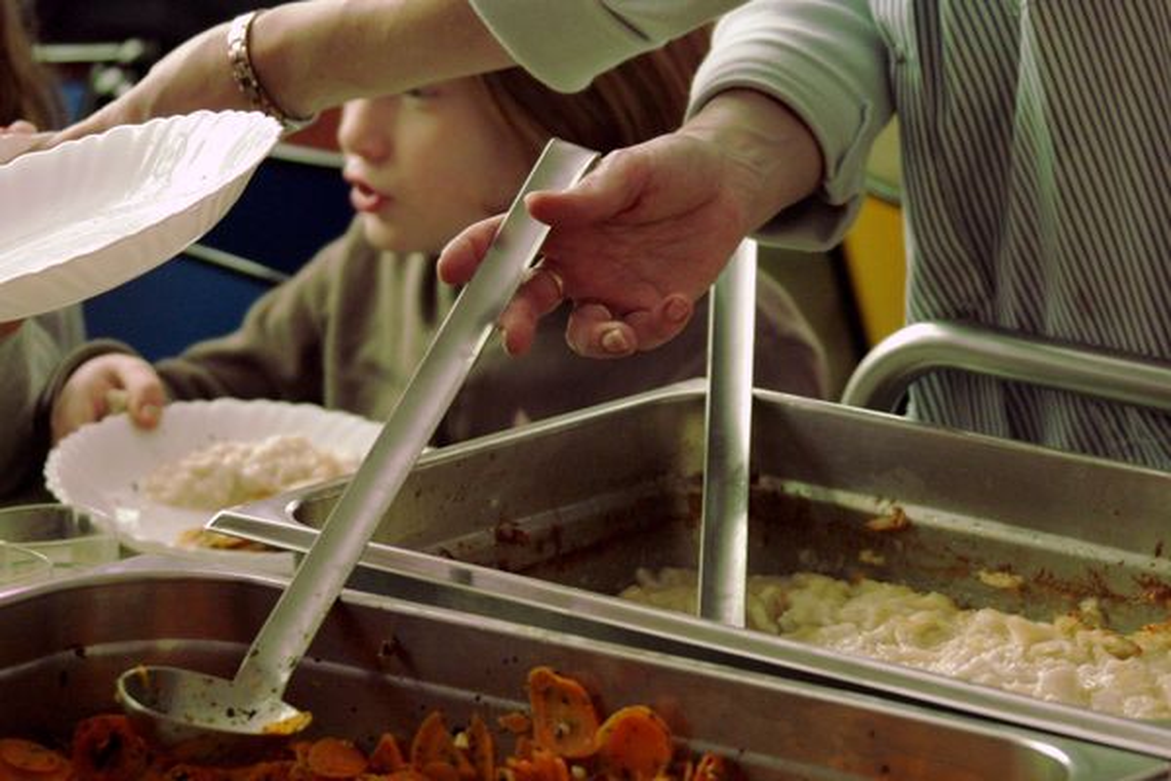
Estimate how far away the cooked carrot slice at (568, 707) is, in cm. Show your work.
Endpoints: (563, 675), (563, 758)
Physical size: about 3.3 cm
Apparent size = 758 - 675 = 83 px
Focal length: about 3300 px
Depth = focal length * physical size / apparent size = 3300 * 3.3 / 83 = 131.2 cm
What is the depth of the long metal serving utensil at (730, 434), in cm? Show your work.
Endpoints: (740, 244), (726, 626)
Physical size: about 18.3 cm
Apparent size = sqrt((740 - 726)^2 + (626 - 244)^2) = 382 px
Depth = focal length * physical size / apparent size = 3300 * 18.3 / 382 = 158.1 cm
